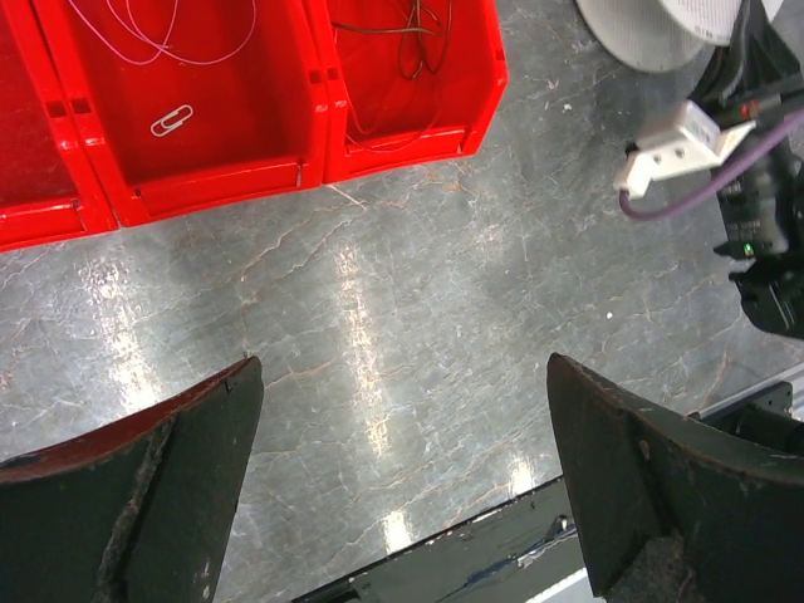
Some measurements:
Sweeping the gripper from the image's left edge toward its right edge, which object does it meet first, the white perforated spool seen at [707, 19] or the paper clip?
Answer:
the paper clip
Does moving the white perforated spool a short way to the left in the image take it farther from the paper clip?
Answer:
no
